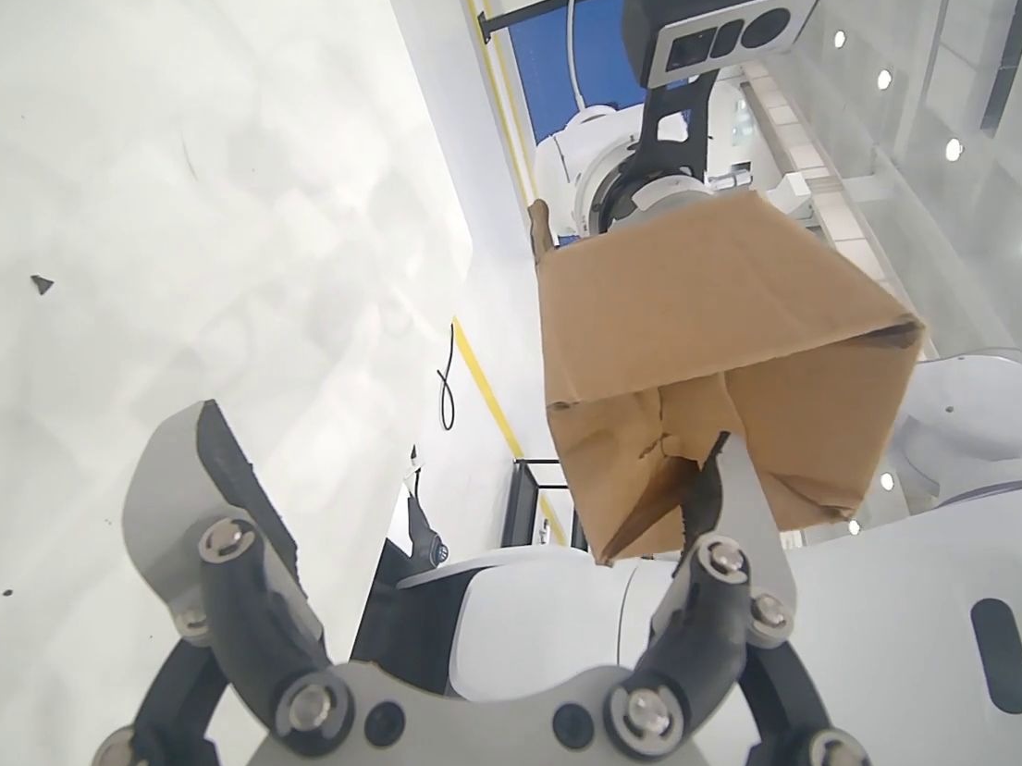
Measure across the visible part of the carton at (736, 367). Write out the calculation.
True size ≈ 8.3 cm
Opposite edges: (545, 384), (918, 351)
Apparent size = √((918 − 545)² + (384 − 351)²) = 374 px
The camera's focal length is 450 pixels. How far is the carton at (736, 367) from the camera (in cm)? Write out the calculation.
Depth = focal length × true size / apparent size = 450 × 8.3 / 374 = 10.0 cm
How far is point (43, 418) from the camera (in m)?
0.17
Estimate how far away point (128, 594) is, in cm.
19.5
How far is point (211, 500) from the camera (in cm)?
7.9
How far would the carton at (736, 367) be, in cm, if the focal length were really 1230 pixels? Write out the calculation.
Depth = focal length × true size / apparent size = 1230 × 8.3 / 374 = 27.3 cm
